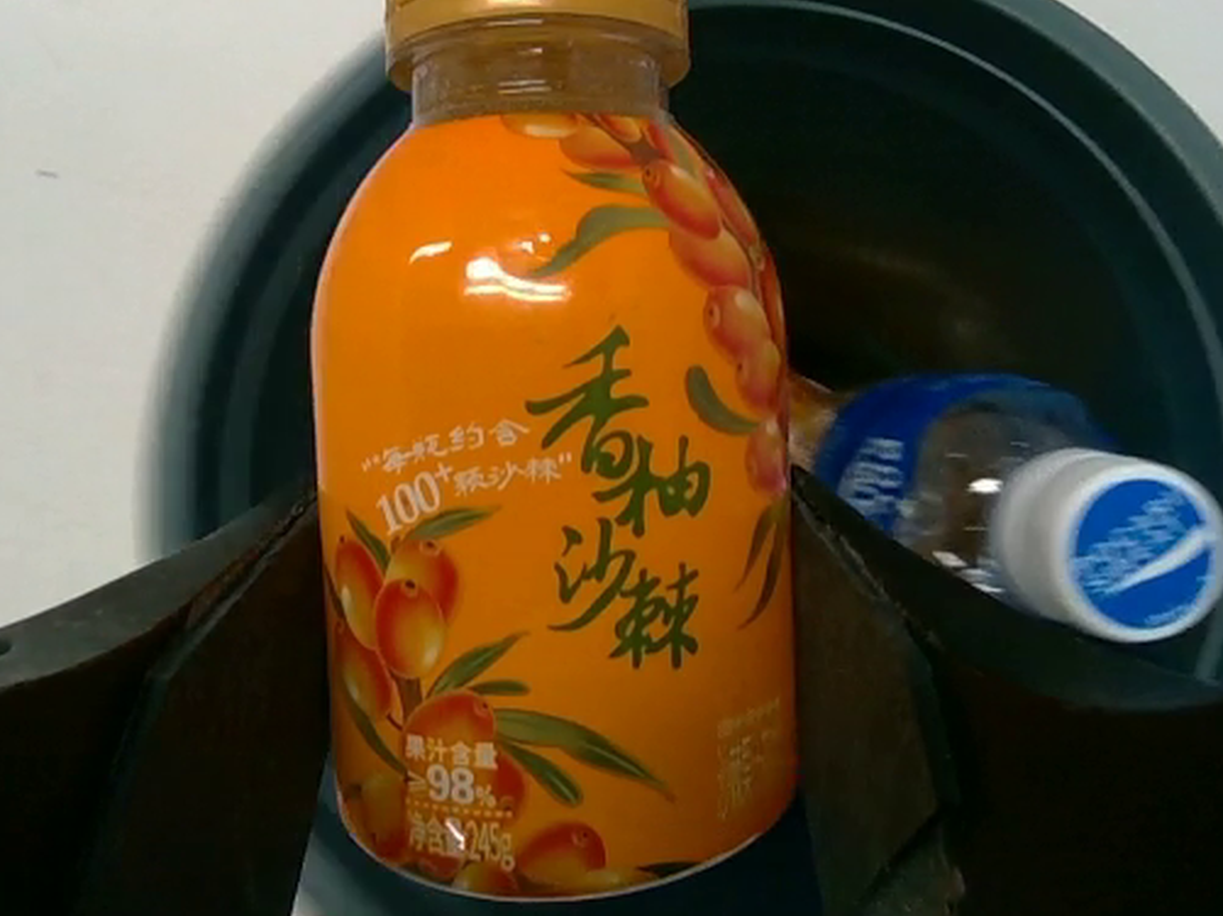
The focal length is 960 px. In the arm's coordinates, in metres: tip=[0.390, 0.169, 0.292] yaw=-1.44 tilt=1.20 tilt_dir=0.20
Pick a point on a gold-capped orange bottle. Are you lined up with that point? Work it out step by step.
Gold-capped orange bottle: pixel (548, 321)
Going straight down, the gripper lands at: (570, 485)
Error right in the picture ≈ 0.008 m (as if seen from straight overhead; perspective puts the point's pixel left of the landing spot)
Error up in the picture ≈ 0.007 m
Picture right, in the arm's axes = (cos(yaw), sin(yaw)) = (cos(-1.44), sin(-1.44)) = (0.130, -0.991)
Picture up, in the arm's axes = (-sin(yaw), cos(yaw)) = (0.991, 0.130)
Move = error right × picture right + error up × picture up = 0.008 × (0.130, -0.991) + 0.007 × (0.991, 0.130) = (0.008, -0.007) m
New position = tip + move = (0.390, 0.169) + (0.008, -0.007) = (0.398, 0.162) m
Length of the move = √(0.008² + (-0.007)²) = 0.011 m
Lined up (within 0.02 m)? 0.011 < 0.02, so yes
